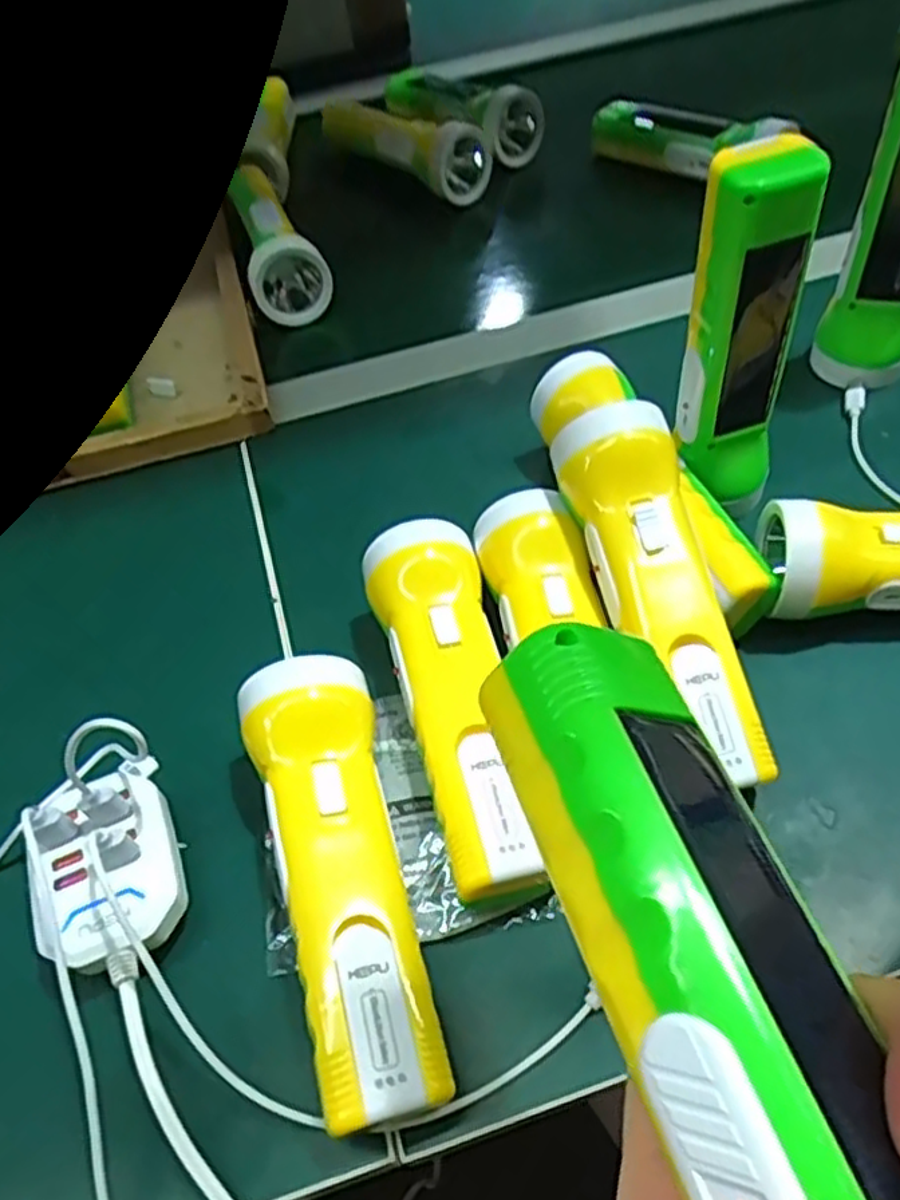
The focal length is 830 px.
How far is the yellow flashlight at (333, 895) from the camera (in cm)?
30.9
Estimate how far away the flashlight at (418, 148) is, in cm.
66.8
